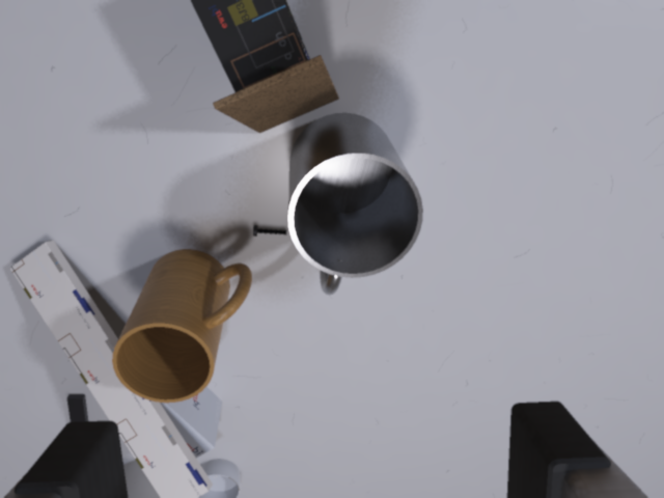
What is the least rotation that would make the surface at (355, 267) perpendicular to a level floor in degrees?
~0 deg

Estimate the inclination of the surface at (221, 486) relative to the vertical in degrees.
~88 deg

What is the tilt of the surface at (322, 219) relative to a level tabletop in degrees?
~90 deg

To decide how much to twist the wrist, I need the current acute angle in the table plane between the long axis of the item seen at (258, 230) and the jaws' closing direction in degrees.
~7 deg

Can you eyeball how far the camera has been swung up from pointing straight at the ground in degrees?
~27 deg

